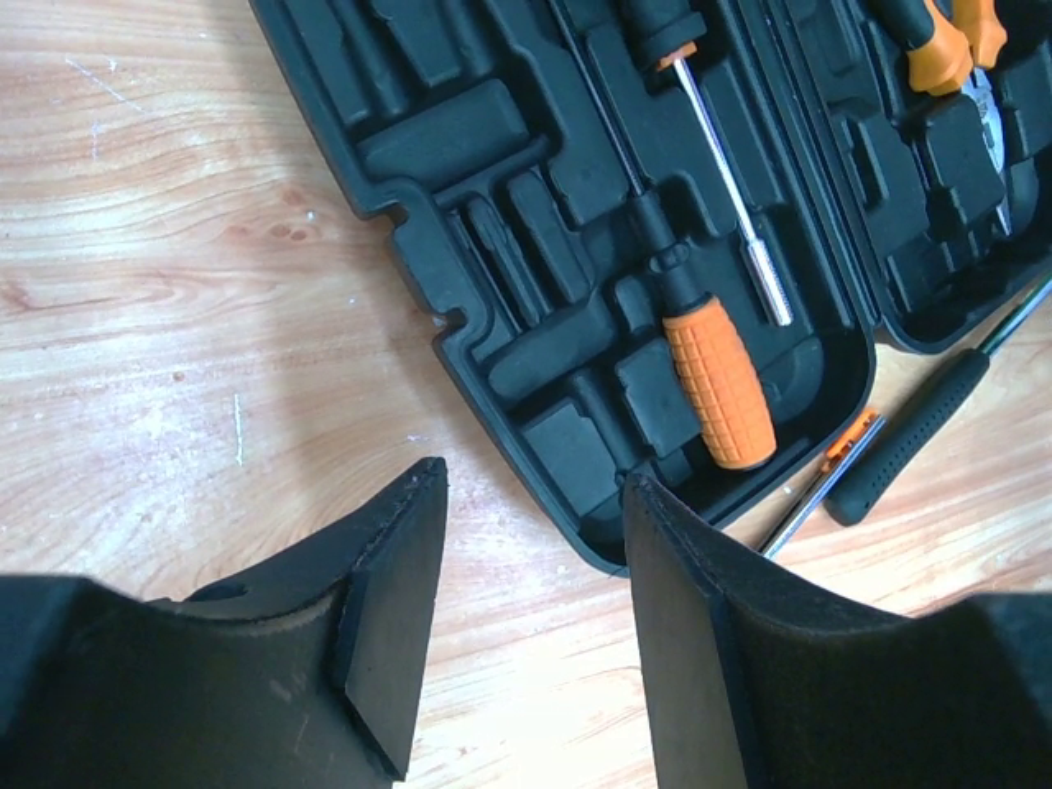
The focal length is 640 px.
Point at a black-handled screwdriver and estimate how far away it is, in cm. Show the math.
Pixel: (944, 393)
Edges: (926, 382), (957, 408)
Apparent span = √((957 − 926)² + (408 − 382)²) = 40 px
Actual span ≈ 1.7 cm
Depth = focal length × actual span / apparent span = 640 × 1.7 / 40 = 27.2 cm
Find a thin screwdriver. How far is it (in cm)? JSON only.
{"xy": [666, 28], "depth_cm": 20.2}
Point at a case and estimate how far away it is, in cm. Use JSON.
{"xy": [447, 107], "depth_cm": 19.2}
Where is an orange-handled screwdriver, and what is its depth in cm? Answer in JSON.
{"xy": [714, 365], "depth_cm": 21.8}
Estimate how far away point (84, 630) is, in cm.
3.6
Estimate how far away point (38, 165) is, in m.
0.171
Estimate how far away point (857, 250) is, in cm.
23.6
